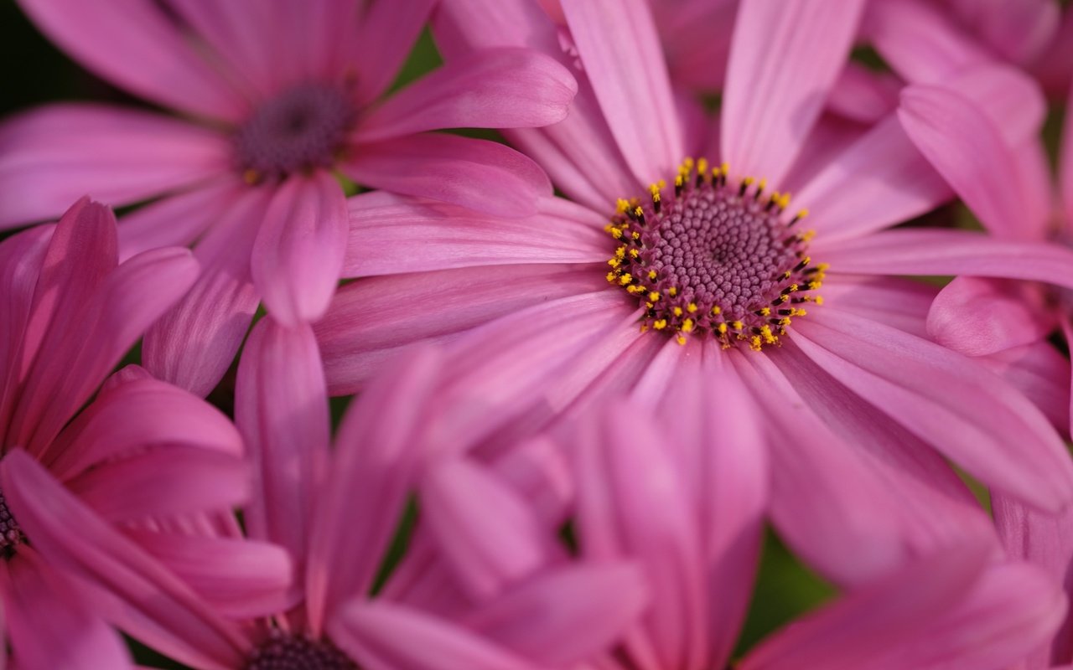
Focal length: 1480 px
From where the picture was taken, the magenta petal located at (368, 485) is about 0.081 metres away.
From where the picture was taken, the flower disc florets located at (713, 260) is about 0.104 metres away.
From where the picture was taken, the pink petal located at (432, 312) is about 0.094 metres away.
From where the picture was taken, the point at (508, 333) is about 0.089 metres away.
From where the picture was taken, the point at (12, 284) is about 0.092 metres away.
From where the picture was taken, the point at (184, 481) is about 0.082 metres away.
